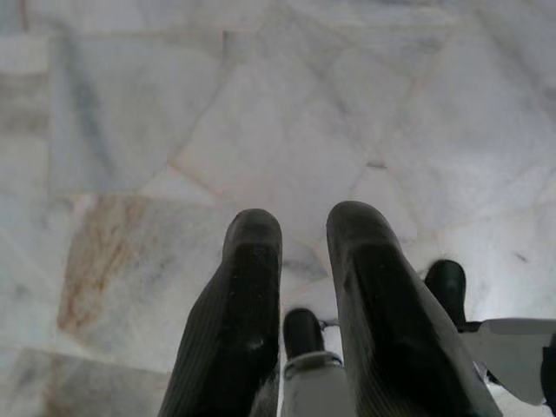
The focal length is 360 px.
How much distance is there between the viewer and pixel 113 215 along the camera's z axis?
2.145ft

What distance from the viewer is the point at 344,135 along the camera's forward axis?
661mm

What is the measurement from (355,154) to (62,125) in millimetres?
565

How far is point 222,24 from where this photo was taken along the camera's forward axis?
2.207 ft

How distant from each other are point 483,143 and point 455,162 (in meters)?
0.067

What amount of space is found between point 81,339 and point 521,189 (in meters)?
0.877

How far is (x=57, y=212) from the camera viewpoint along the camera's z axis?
0.655m

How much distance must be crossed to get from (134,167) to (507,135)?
716mm

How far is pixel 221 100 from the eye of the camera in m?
0.665

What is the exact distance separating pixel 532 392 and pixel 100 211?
0.695 meters

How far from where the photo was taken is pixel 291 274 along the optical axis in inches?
25.48

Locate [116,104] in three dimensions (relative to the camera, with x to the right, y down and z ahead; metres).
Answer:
(-0.321, -0.207, 0.666)

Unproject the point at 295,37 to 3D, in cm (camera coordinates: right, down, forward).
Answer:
(2.4, -33.7, 67.1)

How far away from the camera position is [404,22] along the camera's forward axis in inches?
26.47

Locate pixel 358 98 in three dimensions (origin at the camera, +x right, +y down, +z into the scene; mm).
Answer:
(143, -216, 664)

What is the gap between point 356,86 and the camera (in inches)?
26.20

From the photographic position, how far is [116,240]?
0.652 metres

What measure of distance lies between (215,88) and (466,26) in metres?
0.504
